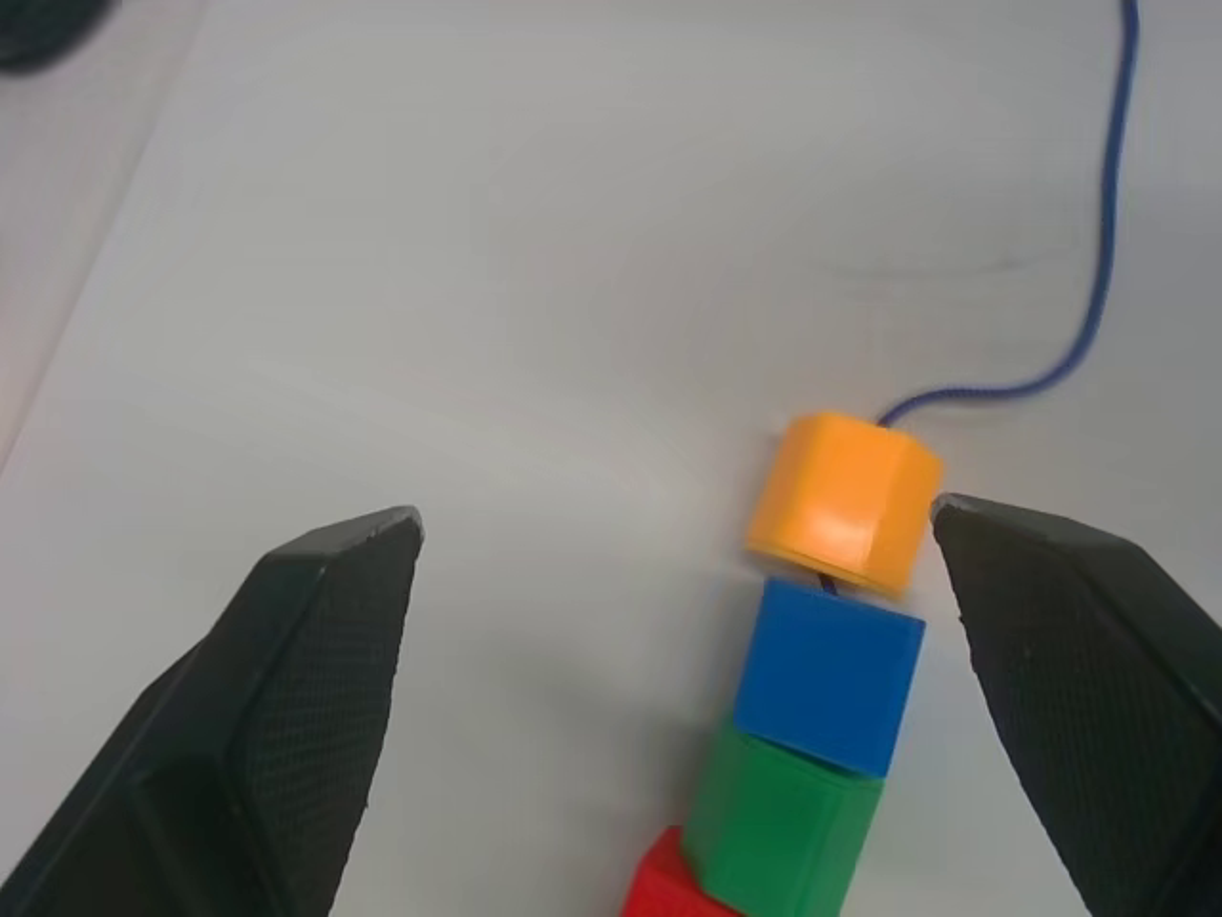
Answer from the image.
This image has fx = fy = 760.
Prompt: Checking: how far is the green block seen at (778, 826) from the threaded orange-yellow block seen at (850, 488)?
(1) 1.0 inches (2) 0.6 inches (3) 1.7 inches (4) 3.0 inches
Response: (4) 3.0 inches

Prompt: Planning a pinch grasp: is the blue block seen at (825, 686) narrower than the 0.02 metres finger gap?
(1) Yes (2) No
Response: (2) No

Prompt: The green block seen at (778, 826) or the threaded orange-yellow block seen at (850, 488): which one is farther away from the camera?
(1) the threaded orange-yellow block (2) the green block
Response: (1) the threaded orange-yellow block

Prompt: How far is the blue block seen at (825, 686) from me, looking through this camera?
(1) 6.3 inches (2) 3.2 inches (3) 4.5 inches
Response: (1) 6.3 inches

